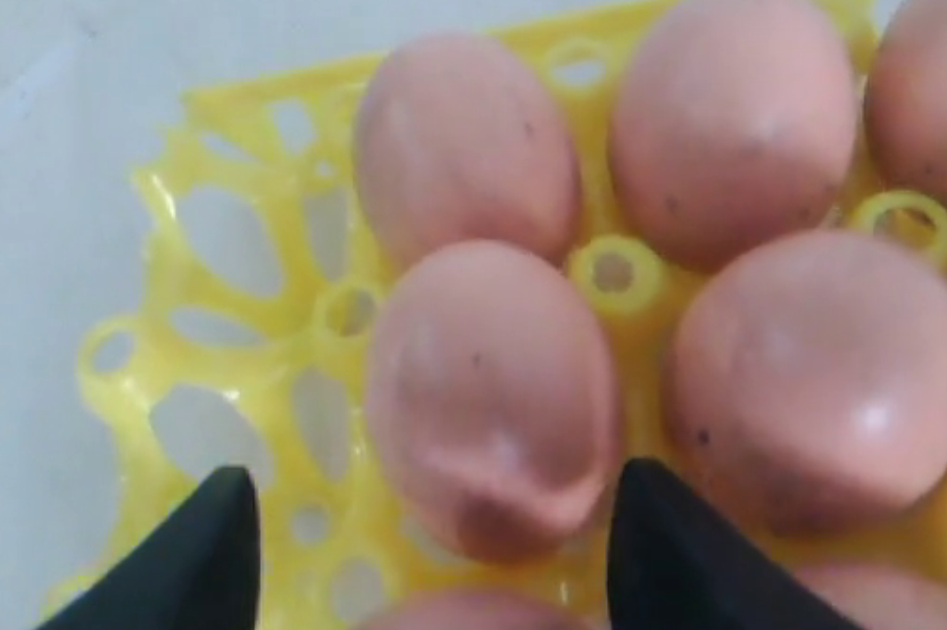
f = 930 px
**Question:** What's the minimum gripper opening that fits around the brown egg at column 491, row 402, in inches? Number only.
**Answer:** 1.5

